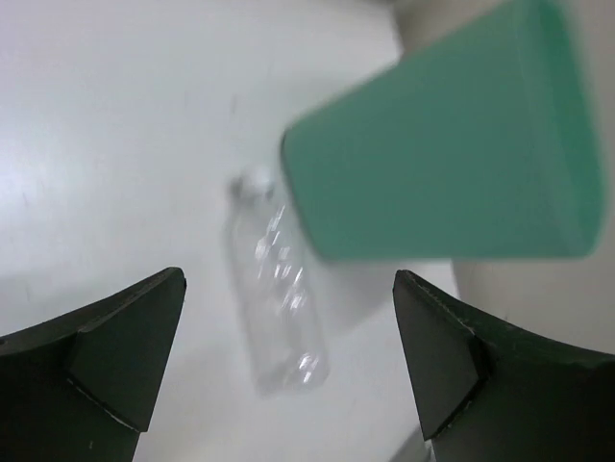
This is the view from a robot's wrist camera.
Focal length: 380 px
Determine whether the surface at (295, 160) is located at a distance greater than 100 centimeters from the camera.
[1] No
[2] Yes
=> 1
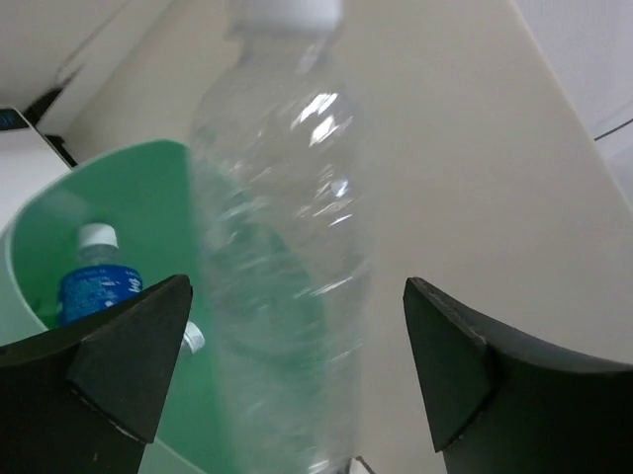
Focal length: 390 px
Determine whether the surface at (175, 269) is located at a distance greater than 80 centimeters from the camera.
[1] Yes
[2] No
=> 2
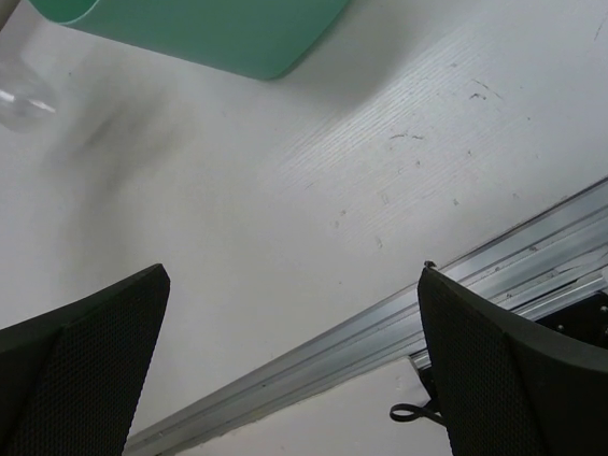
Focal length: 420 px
Determine whether the surface at (142, 290) is located at a distance greater than 6 centimeters from the camera.
[1] No
[2] Yes
=> 2
